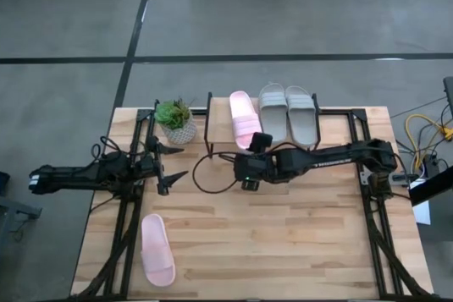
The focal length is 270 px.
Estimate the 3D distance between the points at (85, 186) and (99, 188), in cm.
4.1
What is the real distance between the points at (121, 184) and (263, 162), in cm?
51.2
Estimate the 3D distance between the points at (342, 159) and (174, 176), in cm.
48.9
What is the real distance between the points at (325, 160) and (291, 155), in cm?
8.4
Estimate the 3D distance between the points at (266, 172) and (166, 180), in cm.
31.1
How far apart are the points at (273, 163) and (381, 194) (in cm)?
42.3
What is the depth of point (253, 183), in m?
0.842
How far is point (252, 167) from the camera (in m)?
0.688
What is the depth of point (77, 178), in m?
0.813
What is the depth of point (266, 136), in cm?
82.0
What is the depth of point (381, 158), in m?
0.687
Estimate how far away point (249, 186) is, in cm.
83.8
